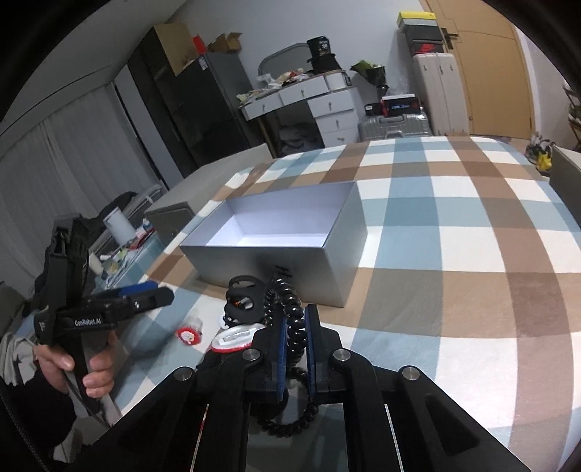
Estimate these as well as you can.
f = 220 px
**Guess how far point (486,272) is from the lens. Report lengths in centimeters. Leave out the unit.**
13.7

**Guess how far point (307,180) is from the lens. Report lengths in centimeters. Leave out the unit.**
40.9

**Guess how far point (445,282) is from the lens. Report lengths in centimeters. Leave out the unit.**
15.1

**Guess how far point (186,127) is from the lens. Report lengths in centimeters. Leave out the unit.**
198.6

